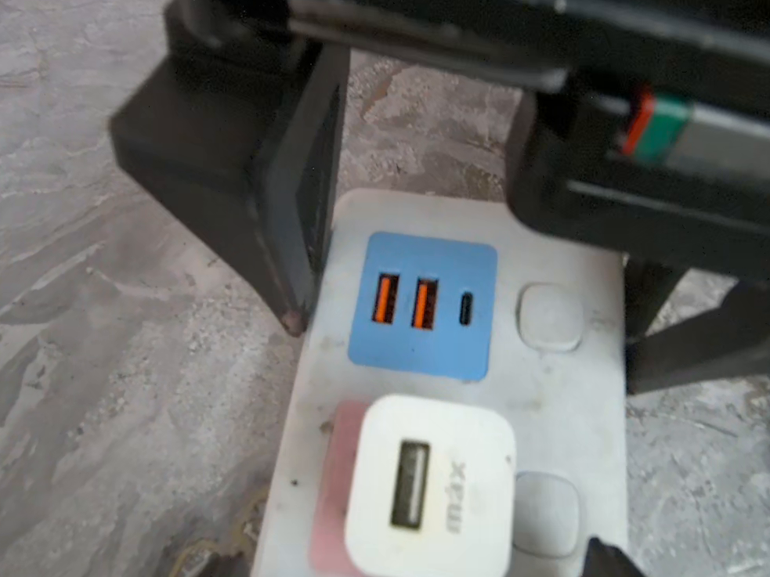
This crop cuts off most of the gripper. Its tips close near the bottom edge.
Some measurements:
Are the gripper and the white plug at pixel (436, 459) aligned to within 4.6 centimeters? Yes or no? yes
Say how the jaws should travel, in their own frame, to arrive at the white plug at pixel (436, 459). 0.4 centimeters to the right, 2.0 centimeters up and 0.5 centimeters forward
